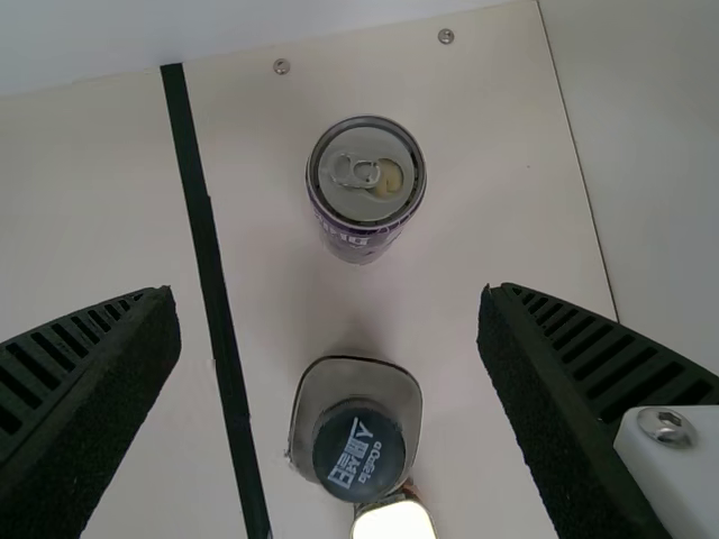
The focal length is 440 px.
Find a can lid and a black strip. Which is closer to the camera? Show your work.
Can lid: pixel (365, 171), depth ≈ 20.2 cm
Black strip: pixel (233, 395), depth ≈ 33.8 cm
Comparison: 20.2 < 33.8
Closer to the camera: can lid
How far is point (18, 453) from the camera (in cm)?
6.3
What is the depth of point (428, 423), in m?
0.340
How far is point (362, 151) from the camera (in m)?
0.201
